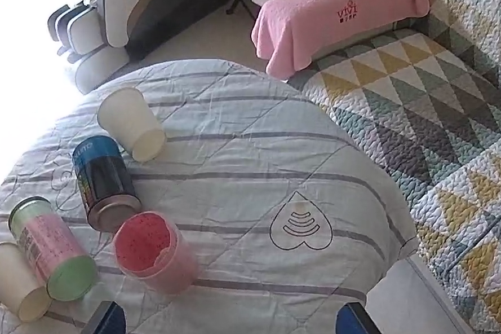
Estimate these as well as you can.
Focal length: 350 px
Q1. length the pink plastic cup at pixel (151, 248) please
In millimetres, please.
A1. 89 millimetres.

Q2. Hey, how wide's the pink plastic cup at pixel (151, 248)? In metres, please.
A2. 0.058 metres.

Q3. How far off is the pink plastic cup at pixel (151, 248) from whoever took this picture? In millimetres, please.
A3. 319 millimetres.

